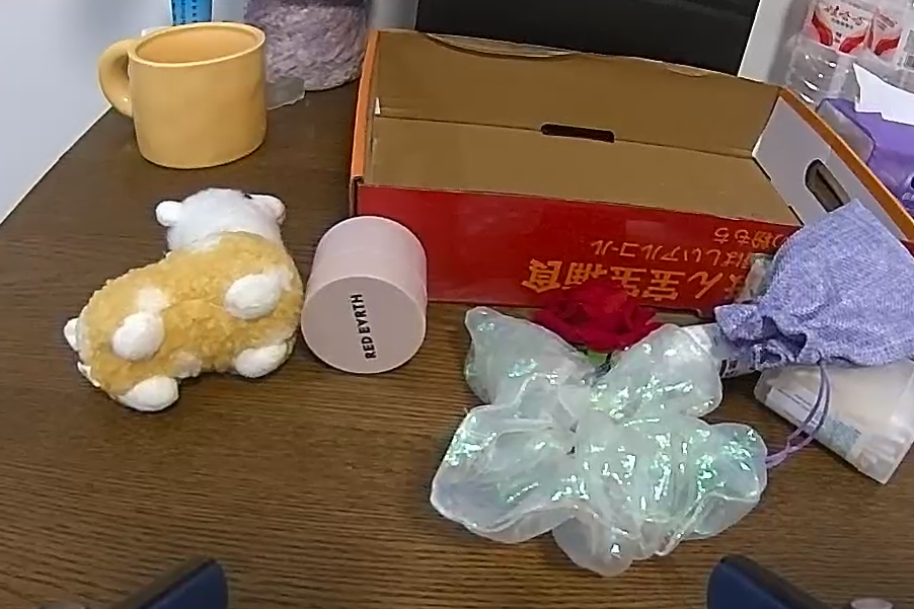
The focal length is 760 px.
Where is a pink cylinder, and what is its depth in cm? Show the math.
Location: (366, 285)
Edge pixels: (360, 373), (369, 216)
Span in the image = sqrt((369 - 360)**2 + (373 - 216)**2) = 157 px
Physical span ~ 7.1 cm
Depth = focal length * physical span / span in the image = 760 * 7.1 / 157 = 34.4 cm
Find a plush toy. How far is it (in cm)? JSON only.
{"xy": [220, 303], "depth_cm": 30.0}
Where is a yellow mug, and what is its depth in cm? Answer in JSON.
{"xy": [185, 87], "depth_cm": 42.7}
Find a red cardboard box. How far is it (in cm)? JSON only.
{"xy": [540, 170], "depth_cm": 50.7}
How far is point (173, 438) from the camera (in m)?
0.303
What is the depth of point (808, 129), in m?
0.506
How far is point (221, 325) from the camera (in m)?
0.301
